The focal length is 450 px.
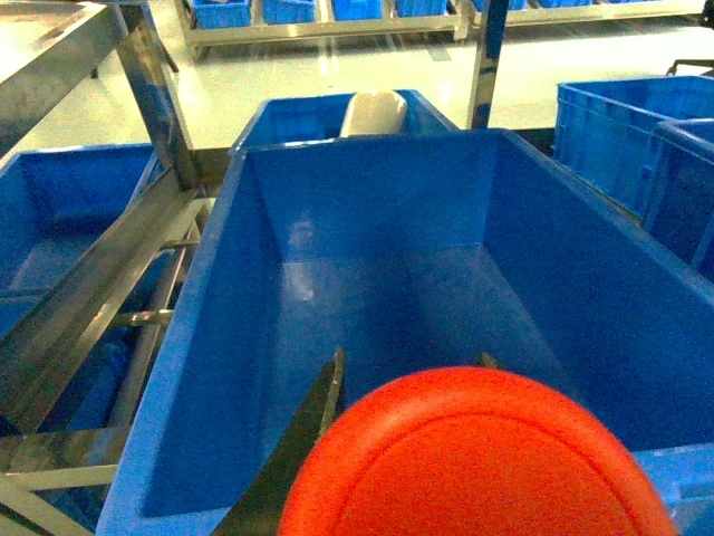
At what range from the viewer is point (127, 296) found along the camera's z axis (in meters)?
0.661

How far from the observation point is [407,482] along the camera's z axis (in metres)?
0.062

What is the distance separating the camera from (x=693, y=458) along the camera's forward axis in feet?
0.631

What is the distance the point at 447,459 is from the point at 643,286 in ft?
1.097

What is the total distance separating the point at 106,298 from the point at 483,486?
27.73 inches

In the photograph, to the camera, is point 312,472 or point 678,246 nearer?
point 312,472

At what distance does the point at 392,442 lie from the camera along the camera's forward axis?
0.217ft

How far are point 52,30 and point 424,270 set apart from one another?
63.6 cm

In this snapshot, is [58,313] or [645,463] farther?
[58,313]

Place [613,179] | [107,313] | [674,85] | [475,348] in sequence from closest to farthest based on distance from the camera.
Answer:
[475,348], [107,313], [613,179], [674,85]

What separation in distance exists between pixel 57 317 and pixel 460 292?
1.629ft

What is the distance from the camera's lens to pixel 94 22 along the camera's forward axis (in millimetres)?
713

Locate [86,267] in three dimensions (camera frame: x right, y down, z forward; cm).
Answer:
(-37.7, -1.3, 60.6)

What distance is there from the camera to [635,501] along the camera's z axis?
0.061 meters

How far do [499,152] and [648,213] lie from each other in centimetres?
24.5

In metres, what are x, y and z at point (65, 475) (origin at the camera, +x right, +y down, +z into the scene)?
(-0.272, 0.180, 0.406)

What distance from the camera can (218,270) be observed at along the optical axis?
0.350m

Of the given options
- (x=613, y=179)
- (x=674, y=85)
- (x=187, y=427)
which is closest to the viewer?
(x=187, y=427)

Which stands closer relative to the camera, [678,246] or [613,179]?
[678,246]

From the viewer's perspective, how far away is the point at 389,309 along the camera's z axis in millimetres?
562

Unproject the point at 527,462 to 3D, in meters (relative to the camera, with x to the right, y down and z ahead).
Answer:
(0.023, 0.026, 0.063)

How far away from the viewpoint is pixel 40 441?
0.418 m

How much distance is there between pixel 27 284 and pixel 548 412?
1145mm
